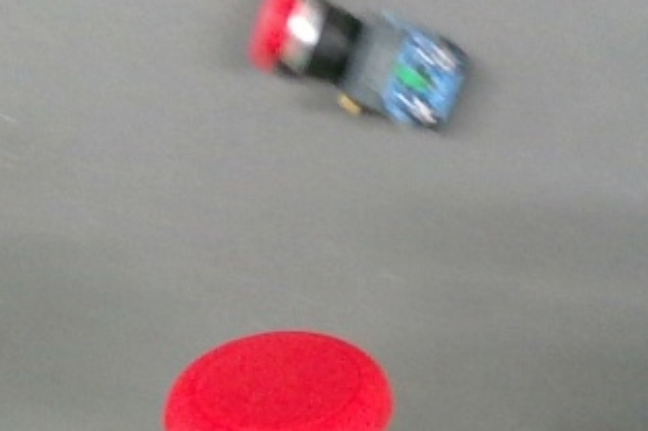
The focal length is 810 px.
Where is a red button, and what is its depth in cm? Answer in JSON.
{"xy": [278, 405], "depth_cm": 14.2}
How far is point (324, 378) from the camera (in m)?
0.15
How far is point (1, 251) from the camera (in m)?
0.36
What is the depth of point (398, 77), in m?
0.30
